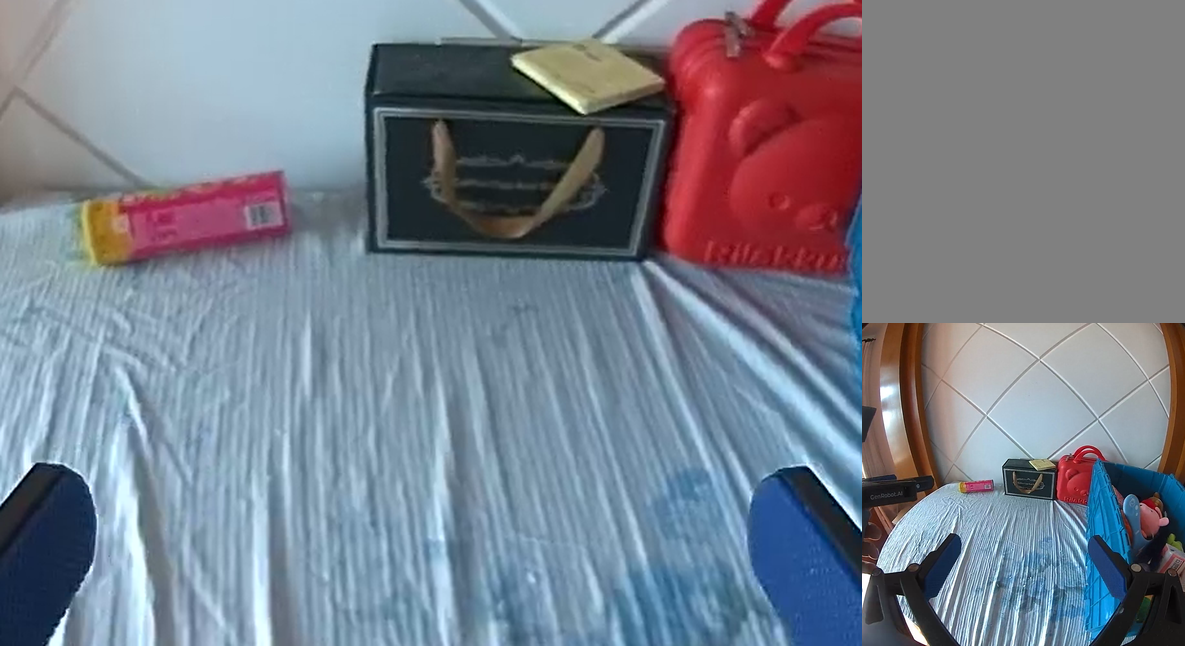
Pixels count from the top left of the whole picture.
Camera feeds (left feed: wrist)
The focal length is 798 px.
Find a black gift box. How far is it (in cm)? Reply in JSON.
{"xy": [517, 177], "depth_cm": 74.2}
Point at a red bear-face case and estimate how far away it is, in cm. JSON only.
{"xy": [776, 163], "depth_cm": 67.7}
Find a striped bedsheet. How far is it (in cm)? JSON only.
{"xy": [309, 453], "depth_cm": 62.1}
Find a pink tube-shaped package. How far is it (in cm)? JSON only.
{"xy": [186, 217], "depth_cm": 77.3}
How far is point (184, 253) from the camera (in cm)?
80.7
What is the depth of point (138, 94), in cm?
83.6
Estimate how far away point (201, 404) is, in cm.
65.7
